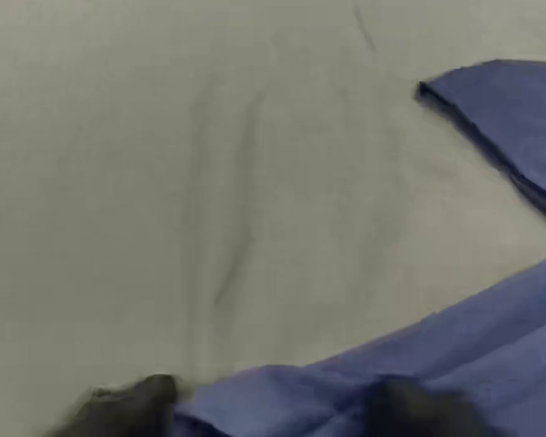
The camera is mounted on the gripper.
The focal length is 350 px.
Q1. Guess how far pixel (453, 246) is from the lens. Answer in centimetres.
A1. About 13.7 centimetres.

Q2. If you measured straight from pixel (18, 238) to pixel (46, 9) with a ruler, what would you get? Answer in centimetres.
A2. About 34.6 centimetres.

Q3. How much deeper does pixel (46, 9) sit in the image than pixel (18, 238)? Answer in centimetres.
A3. About 17.5 centimetres.

